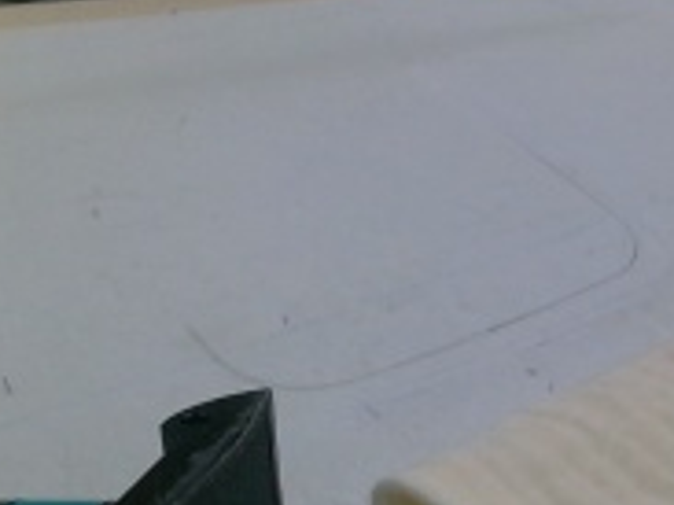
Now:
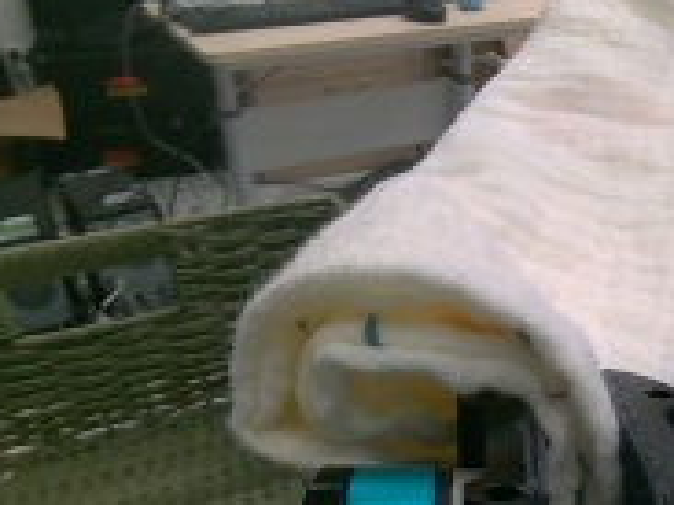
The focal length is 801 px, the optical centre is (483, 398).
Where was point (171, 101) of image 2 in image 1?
out of view
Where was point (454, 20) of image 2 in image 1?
out of view
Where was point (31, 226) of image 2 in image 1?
out of view
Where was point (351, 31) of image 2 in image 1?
out of view
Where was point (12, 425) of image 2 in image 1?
out of view
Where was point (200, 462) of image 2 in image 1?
out of view
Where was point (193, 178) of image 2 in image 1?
out of view
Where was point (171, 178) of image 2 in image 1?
out of view
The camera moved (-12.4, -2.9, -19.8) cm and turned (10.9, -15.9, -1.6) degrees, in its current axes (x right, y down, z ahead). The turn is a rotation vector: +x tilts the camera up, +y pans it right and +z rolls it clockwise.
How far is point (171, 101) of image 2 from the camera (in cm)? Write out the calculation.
Same point in image 1: out of view, so can't triangulate
Estimated depth ≈ 242.8 cm
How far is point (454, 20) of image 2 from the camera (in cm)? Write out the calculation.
Same point in image 1: out of view, so can't triangulate
Estimated depth ≈ 153.3 cm
